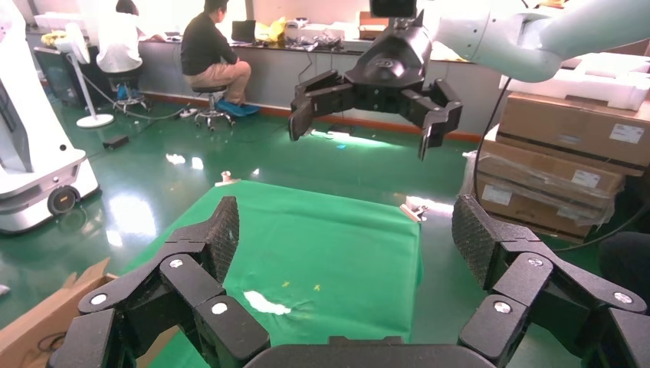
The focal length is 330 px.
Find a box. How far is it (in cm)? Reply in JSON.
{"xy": [585, 133], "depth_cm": 153.9}
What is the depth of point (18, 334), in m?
0.52
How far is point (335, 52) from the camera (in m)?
2.70
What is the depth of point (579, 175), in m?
1.58
